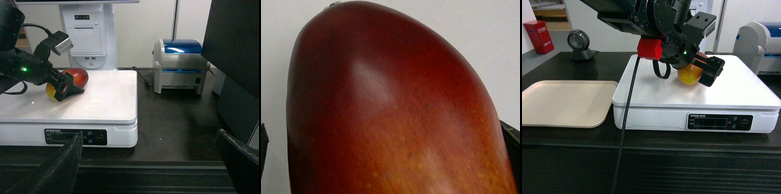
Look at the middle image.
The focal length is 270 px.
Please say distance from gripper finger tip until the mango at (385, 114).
0.037 meters

